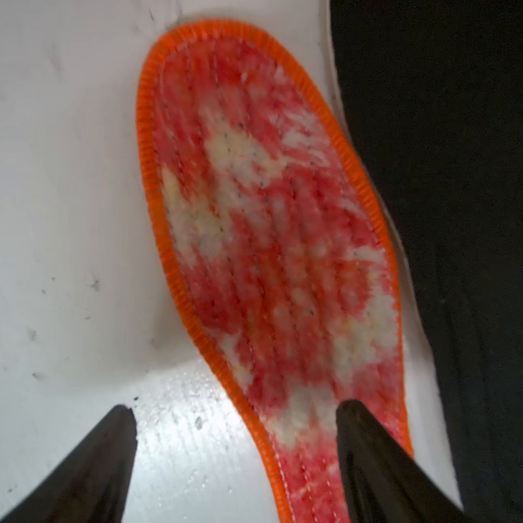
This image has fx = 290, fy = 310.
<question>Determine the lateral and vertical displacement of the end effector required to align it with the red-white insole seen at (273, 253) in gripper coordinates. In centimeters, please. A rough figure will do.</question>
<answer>Go 1 centimeter right and 4 centimeters up.</answer>
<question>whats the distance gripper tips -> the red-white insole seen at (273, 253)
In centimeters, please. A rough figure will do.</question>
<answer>5 centimeters away.</answer>
